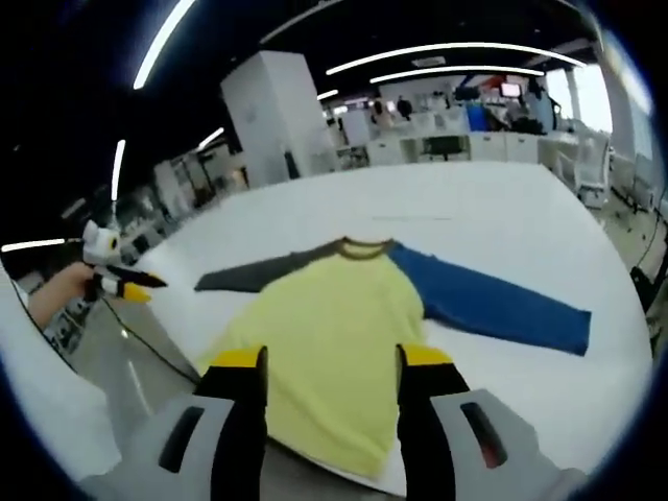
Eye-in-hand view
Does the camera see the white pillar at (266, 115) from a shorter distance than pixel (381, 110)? Yep.
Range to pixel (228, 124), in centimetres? 300.0
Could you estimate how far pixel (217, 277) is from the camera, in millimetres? 603
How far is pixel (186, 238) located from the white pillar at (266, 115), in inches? 92.0
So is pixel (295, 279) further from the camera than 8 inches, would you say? Yep.
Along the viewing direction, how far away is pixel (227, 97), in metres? 2.688
